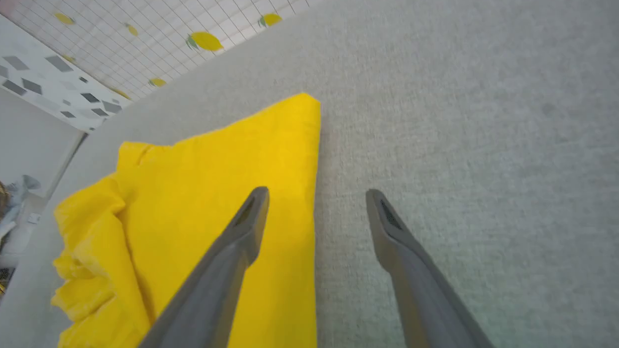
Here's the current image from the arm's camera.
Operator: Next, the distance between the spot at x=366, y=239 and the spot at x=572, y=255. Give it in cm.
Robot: 7.4
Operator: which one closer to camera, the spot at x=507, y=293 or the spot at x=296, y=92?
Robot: spot at x=507, y=293
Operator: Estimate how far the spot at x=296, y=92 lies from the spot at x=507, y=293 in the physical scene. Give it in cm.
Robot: 17.3
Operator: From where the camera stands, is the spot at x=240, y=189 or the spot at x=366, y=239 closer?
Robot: spot at x=366, y=239
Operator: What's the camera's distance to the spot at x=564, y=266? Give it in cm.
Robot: 8.2
